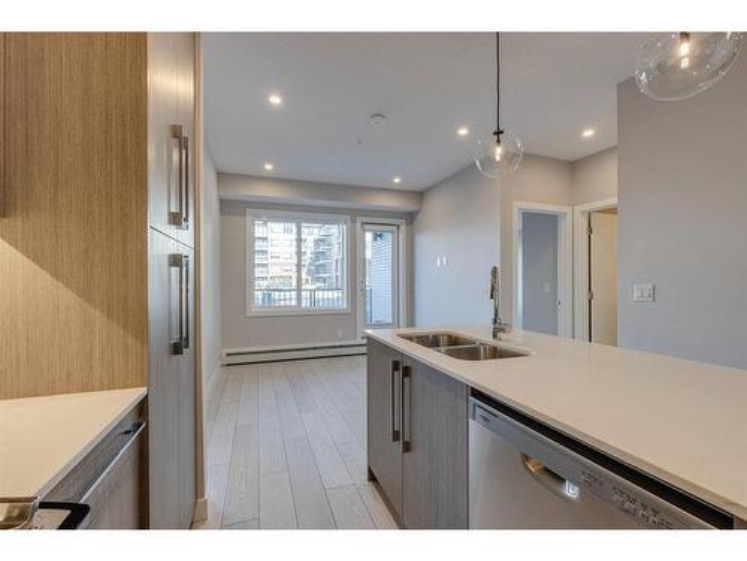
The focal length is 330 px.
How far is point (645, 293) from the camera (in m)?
2.486
